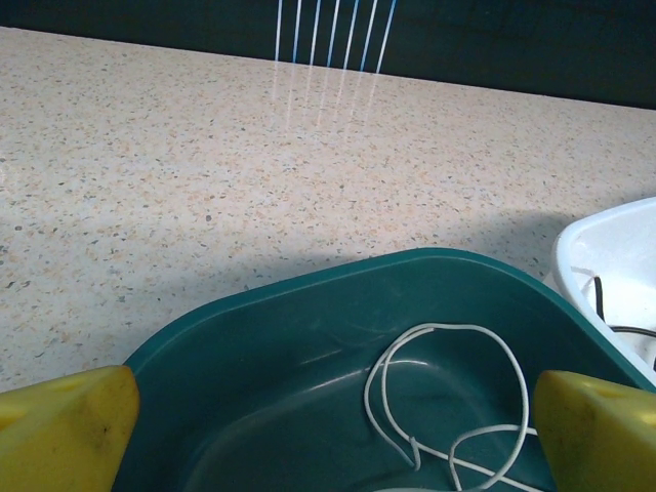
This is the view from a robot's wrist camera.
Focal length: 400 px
Input: Please estimate how far the white tray at (605, 231) lies from the spot at pixel (473, 211). (Unit: millimetres) Roughly is fine. Answer in a sentence.
Output: The Euclidean distance from the white tray at (605, 231) to the spot at pixel (473, 211) measures 92 mm.
Input: Need depth of the spot at pixel (473, 211) from the camera. (Unit: millimetres) Roughly is fine. Answer in a sentence.
Output: From where the picture was taken, the spot at pixel (473, 211) is about 286 mm away.
Input: What's the spatial distance between the spot at pixel (346, 52) and the spot at pixel (92, 181), in millimetres? Roughly is fine. Answer in a sentence.
Output: distance from the spot at pixel (346, 52) to the spot at pixel (92, 181) is roughly 290 mm
Input: What distance is the spot at pixel (219, 16) from the camera at, in millimetres? Roughly is fine. Answer in a sentence.
Output: The spot at pixel (219, 16) appears at a camera distance of 384 mm.
